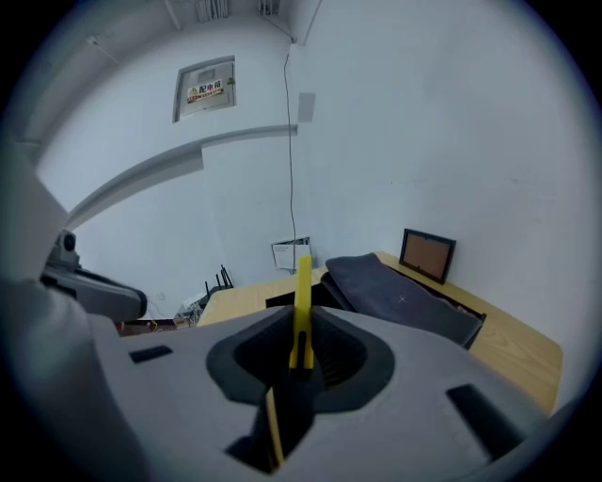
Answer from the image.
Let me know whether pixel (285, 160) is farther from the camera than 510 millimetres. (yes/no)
Yes
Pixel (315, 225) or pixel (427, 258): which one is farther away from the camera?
Pixel (315, 225)
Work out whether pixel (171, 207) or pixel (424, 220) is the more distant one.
Pixel (171, 207)
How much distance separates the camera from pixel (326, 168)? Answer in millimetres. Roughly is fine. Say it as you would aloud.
Seven hundred sixty-six millimetres
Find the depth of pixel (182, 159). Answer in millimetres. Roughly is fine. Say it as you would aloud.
Seven hundred sixty-nine millimetres
